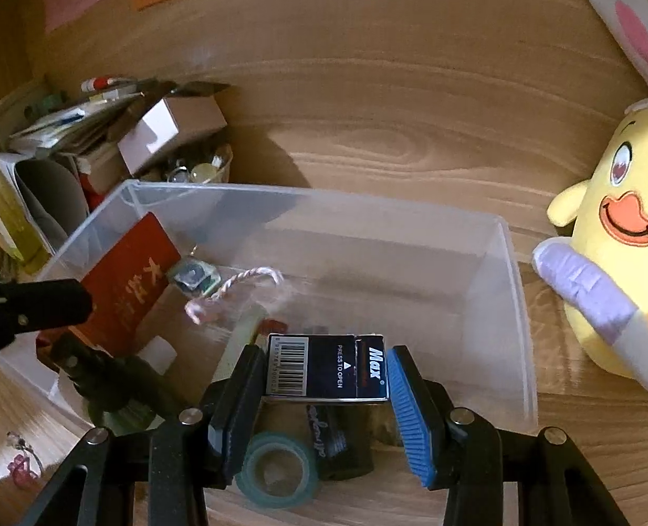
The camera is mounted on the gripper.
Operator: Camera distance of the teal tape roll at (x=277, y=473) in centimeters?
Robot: 13.0 centimetres
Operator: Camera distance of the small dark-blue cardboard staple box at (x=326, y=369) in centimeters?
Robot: 11.7 centimetres
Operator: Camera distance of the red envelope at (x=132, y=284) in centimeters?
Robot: 19.7 centimetres
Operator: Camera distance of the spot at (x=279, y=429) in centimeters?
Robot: 14.4 centimetres
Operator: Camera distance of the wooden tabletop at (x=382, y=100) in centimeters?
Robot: 22.7 centimetres
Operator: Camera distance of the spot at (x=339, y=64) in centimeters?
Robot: 21.7 centimetres
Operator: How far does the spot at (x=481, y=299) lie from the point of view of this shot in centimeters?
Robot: 16.9 centimetres
